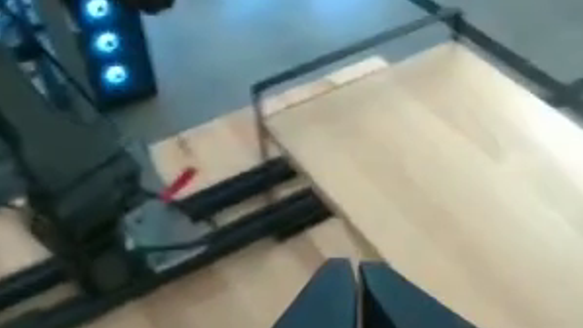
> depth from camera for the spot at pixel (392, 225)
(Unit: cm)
41.8 centimetres.
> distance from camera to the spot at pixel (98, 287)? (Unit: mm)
543 millimetres.
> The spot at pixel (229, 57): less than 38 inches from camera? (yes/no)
No.
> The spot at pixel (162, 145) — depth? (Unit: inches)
28.2 inches.
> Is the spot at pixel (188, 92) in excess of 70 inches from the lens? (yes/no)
Yes.
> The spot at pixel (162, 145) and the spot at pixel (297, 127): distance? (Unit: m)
0.263 metres.
